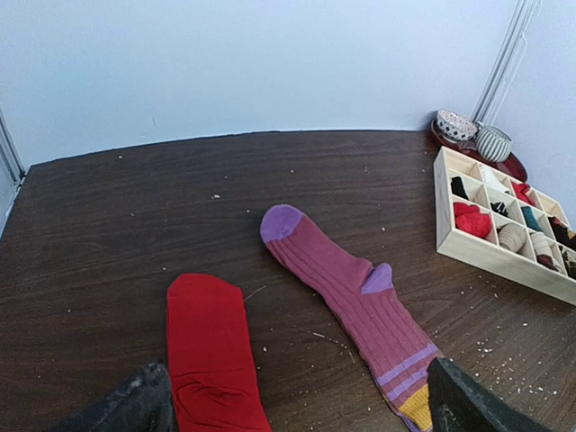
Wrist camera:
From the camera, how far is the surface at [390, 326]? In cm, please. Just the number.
32
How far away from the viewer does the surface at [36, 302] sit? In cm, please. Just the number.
27
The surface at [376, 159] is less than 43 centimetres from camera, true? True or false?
False
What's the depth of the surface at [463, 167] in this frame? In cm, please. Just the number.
57
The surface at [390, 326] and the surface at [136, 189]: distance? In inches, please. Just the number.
16
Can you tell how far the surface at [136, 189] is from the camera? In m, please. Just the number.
0.42
